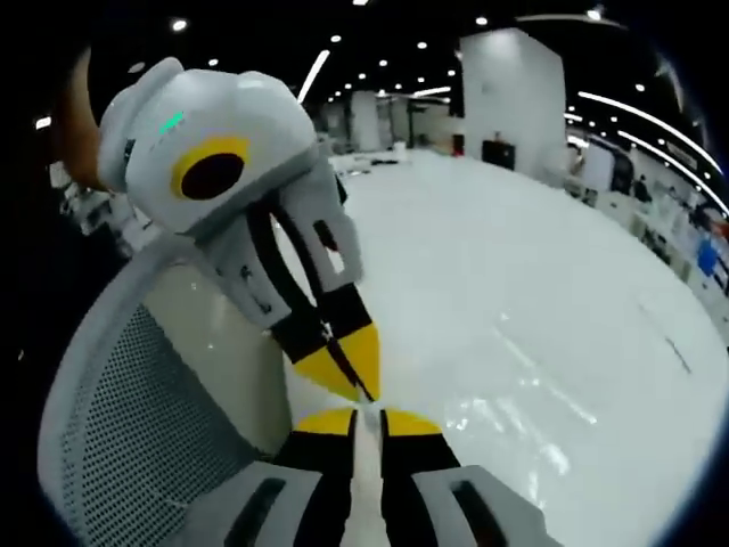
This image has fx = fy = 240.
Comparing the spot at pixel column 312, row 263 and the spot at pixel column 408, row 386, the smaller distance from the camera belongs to the spot at pixel column 312, row 263.
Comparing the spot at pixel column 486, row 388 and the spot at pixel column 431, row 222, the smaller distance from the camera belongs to the spot at pixel column 486, row 388.
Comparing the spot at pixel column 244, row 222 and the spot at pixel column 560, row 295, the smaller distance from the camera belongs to the spot at pixel column 244, row 222.
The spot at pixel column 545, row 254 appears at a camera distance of 321 mm.
